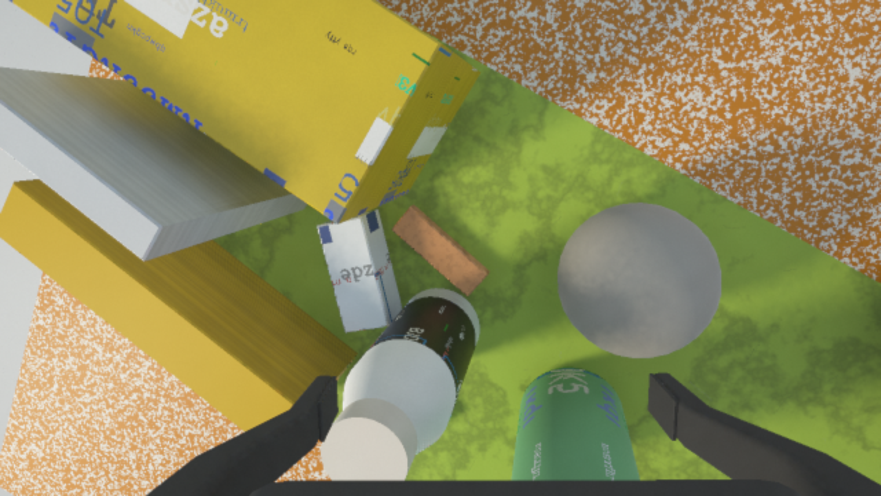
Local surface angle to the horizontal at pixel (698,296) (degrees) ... 36 degrees
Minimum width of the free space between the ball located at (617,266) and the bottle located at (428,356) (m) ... 0.047 meters
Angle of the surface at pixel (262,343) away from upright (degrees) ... 0 degrees
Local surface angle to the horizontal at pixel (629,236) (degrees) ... 49 degrees
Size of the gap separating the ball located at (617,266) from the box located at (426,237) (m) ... 0.039 meters
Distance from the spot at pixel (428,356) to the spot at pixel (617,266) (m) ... 0.081 meters
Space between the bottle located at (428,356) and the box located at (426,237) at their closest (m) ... 0.004 meters
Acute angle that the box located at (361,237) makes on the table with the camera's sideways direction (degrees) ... 77 degrees
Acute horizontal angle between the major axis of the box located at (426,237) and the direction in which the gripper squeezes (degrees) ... 41 degrees
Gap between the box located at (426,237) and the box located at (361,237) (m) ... 0.007 meters
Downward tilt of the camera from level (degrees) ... 73 degrees
